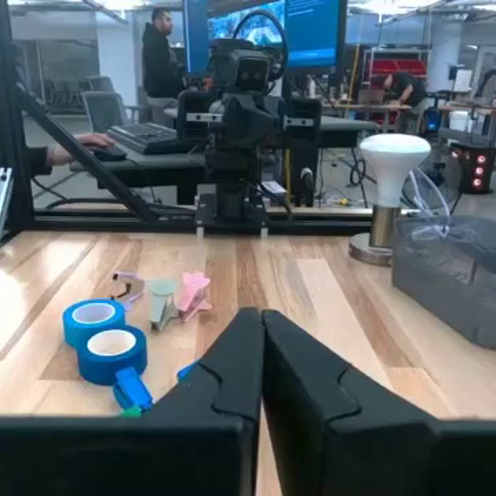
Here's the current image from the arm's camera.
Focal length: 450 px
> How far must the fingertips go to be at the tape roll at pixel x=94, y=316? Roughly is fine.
15 inches
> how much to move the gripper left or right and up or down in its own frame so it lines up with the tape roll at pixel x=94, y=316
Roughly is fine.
Left by 5 inches and down by 7 inches
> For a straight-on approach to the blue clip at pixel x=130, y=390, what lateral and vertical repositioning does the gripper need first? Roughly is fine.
Left by 3 inches and down by 7 inches
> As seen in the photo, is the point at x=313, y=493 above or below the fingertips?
Below
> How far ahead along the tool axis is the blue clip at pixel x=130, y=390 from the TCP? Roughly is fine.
8 inches
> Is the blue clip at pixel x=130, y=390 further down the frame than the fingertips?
Yes
